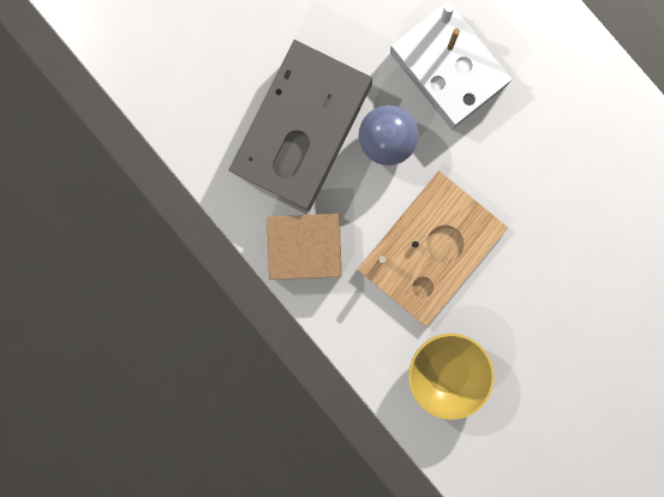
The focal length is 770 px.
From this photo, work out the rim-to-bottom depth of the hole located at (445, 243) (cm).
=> 0.7
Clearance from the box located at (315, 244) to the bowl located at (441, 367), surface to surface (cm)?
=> 12.7
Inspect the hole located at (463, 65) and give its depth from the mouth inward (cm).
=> 0.3
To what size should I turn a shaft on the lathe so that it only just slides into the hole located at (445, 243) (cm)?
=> 4.6
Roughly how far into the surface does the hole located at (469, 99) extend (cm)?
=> 1.7
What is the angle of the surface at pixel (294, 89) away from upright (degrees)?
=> 90
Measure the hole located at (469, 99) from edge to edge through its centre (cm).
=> 1.5
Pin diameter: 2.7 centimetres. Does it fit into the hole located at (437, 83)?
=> no
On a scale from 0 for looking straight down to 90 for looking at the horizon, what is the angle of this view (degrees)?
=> 3
